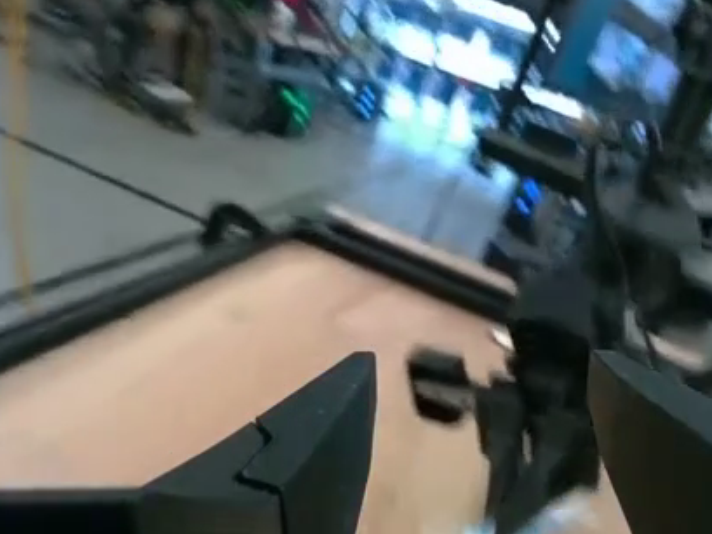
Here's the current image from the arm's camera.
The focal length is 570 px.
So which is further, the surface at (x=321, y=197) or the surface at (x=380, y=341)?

The surface at (x=321, y=197)

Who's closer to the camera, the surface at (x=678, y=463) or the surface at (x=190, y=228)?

The surface at (x=678, y=463)

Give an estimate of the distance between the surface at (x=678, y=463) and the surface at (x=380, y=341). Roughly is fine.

467mm

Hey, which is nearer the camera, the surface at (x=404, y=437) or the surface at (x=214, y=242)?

The surface at (x=404, y=437)

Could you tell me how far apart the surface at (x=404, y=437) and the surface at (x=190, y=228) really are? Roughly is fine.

2487mm

